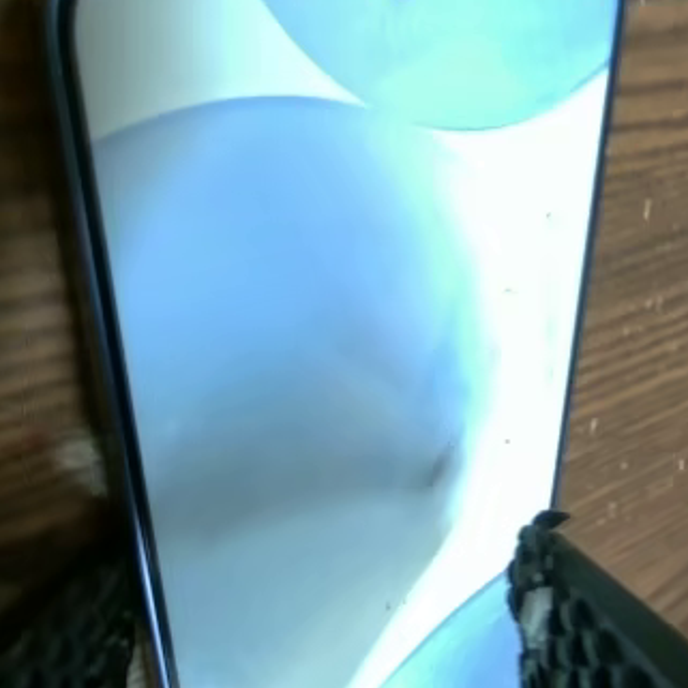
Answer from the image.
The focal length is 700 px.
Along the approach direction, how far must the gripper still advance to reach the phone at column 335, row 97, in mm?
Around 13 mm to go.
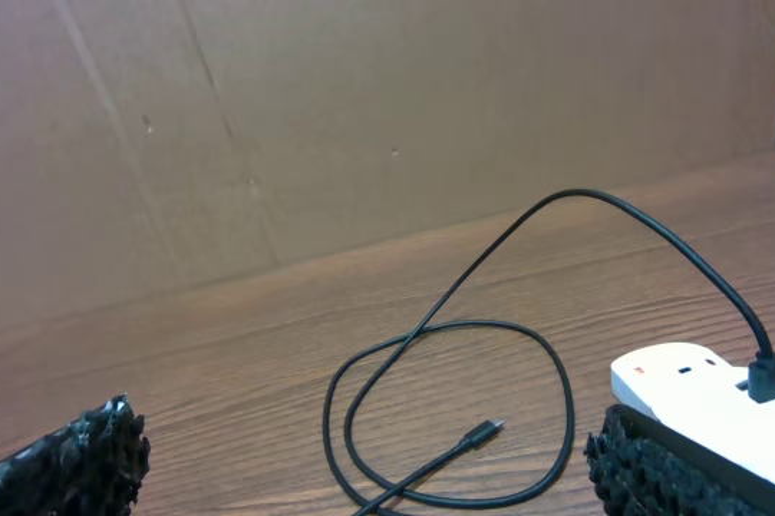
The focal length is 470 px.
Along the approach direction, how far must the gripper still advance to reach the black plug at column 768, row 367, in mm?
Around 97 mm to go.
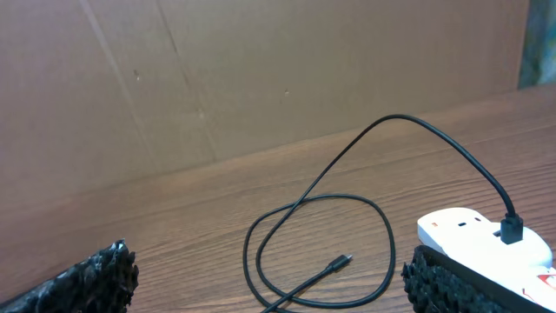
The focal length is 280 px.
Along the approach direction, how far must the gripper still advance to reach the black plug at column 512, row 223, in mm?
Around 97 mm to go.
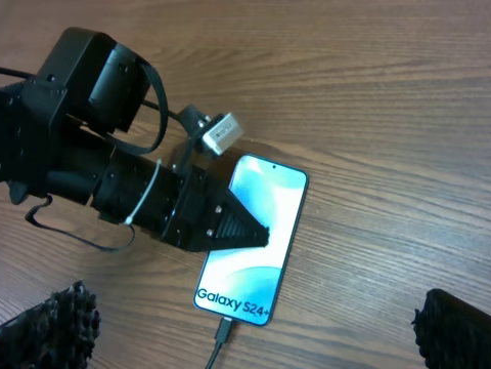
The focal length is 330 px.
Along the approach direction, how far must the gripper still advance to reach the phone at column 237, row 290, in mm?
Around 183 mm to go.
